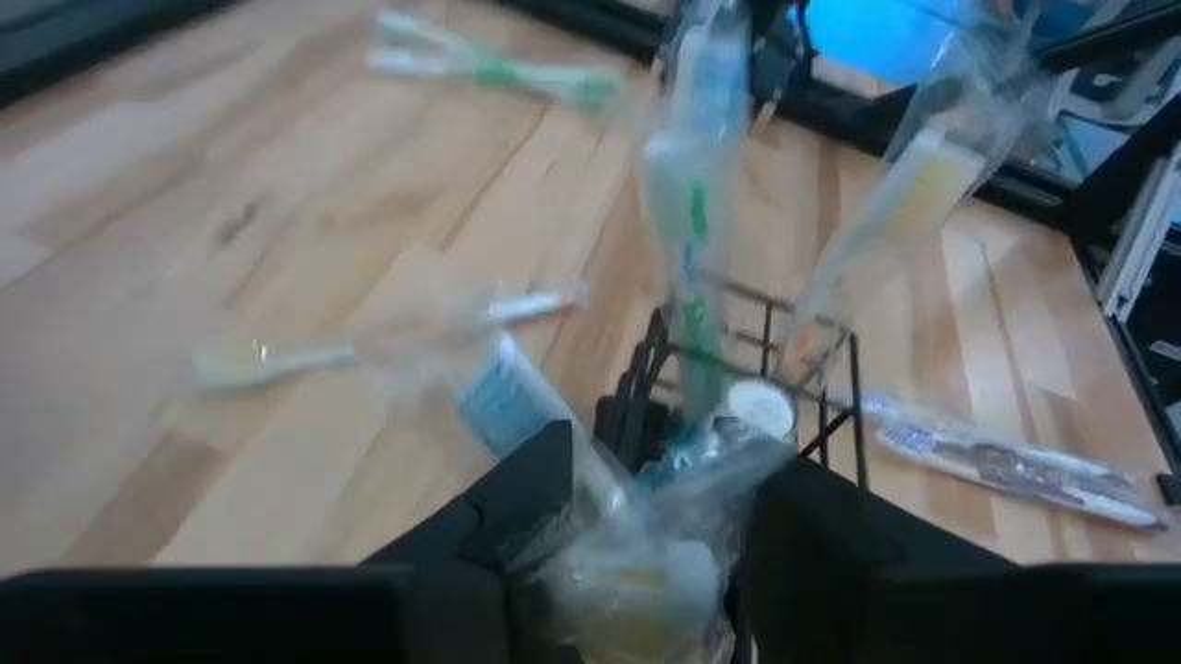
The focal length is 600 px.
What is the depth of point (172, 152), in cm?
33.4
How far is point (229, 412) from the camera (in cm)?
25.0
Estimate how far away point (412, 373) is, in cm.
28.5
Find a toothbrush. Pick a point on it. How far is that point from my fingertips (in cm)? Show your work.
Where the fingertips would meet: pixel (649, 441), depth: about 11.0 cm
Toothbrush: pixel (231, 367), depth: about 26.2 cm
Ahead = object depth - fingertip depth = 26.2 - 11.0 = 15.2 cm
Right of the fingertips: about -17.0 cm
Down from the fingertips: about -0.6 cm
Straight-line distance = sqrt(ahead^2 + right^2 + down^2) = sqrt(15.2^2 + (-17.0)^2 + (-0.6)^2) = 22.8 cm
